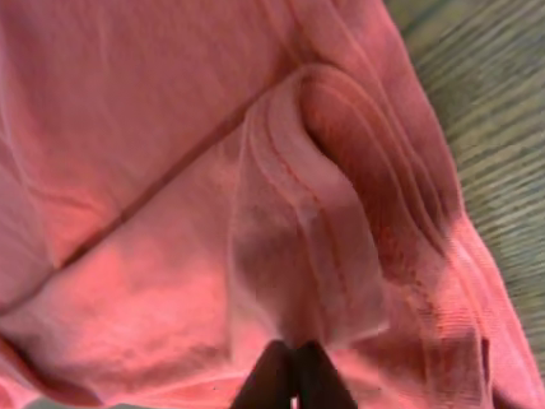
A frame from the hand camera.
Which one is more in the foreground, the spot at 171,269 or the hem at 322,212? the hem at 322,212
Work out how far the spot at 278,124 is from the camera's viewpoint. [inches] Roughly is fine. 4 inches
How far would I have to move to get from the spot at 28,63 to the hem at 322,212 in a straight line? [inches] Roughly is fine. 5 inches
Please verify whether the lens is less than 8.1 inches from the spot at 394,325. yep
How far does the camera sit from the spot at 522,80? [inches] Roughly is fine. 3 inches
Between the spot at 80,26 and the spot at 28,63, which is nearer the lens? the spot at 80,26
